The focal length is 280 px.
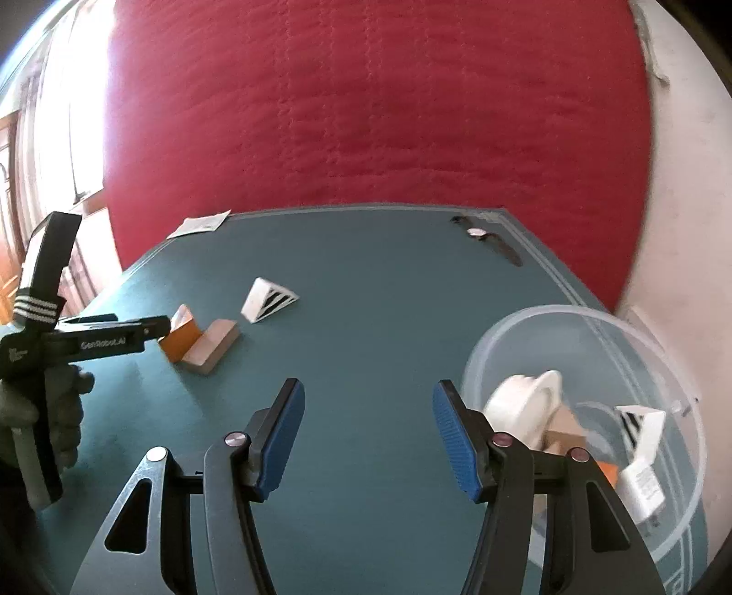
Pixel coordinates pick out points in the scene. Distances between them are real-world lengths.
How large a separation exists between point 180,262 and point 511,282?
49.8 cm

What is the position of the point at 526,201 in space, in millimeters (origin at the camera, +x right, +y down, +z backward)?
(362, -245, -531)

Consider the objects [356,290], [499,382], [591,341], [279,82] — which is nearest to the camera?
[499,382]

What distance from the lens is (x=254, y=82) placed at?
432mm

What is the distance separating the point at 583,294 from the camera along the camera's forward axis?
277 mm

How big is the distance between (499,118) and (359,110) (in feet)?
0.97

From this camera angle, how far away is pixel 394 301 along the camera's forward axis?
0.28 m

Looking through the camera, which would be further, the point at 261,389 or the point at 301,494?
the point at 261,389

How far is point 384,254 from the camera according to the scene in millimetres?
367

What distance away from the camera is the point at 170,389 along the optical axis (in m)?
0.19

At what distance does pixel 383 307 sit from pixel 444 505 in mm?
188

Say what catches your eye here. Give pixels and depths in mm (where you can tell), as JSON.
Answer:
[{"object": "striped white wedge", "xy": [643, 425]}, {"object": "white roll", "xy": [525, 403], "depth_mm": 114}]

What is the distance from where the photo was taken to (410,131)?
48.8cm

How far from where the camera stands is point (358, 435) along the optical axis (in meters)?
0.16

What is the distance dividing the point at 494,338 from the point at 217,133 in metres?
0.69

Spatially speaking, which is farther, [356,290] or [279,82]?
[279,82]

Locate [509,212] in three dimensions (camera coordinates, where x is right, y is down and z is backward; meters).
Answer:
(0.322, -0.220, -0.552)

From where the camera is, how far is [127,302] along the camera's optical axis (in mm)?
306
